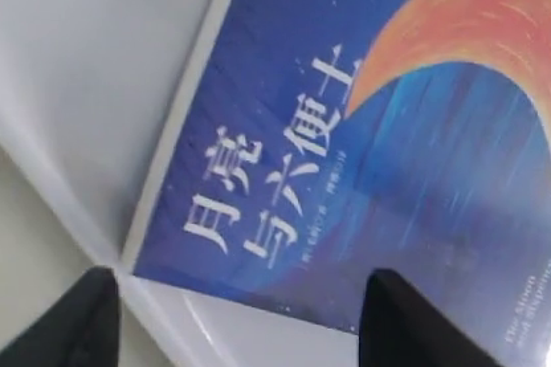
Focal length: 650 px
[INFO] pre-approach gripper alignment for the blue book: right: 55 millimeters, up: 6 millimeters
[INFO] the blue book distance along gripper axis: 116 millimeters
